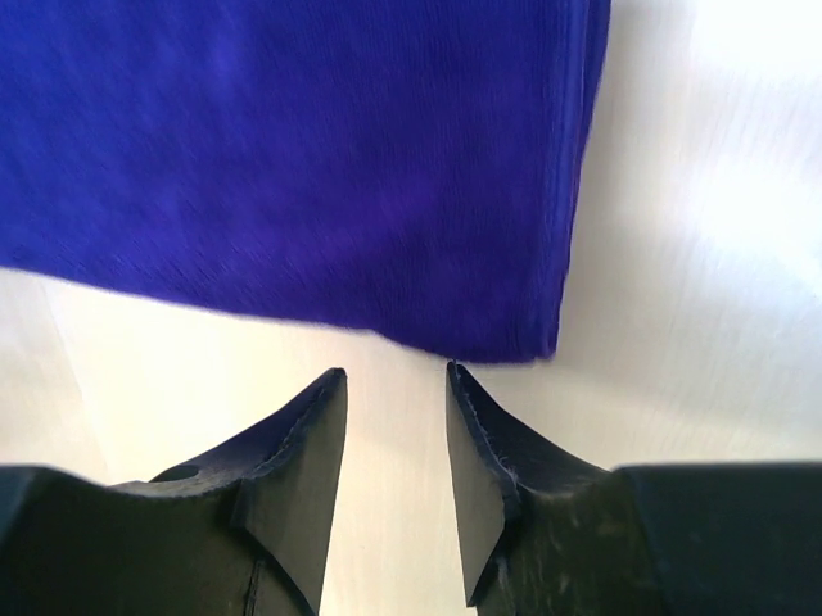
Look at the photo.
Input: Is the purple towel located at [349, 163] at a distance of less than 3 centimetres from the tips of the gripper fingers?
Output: No.
